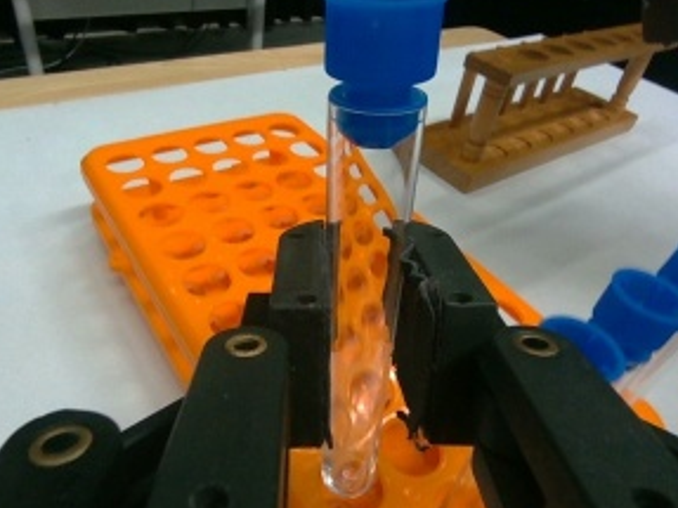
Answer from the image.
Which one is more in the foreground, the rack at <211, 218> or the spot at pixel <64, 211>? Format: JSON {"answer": "rack at <211, 218>"}
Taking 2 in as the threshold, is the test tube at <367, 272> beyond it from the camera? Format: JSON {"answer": true}
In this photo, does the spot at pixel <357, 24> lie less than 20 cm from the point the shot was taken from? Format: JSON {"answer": true}
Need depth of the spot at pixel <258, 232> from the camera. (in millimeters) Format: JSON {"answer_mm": 217}
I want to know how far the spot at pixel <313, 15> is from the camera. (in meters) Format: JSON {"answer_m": 2.525}
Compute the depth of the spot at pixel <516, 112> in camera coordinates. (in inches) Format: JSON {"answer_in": 17.3}
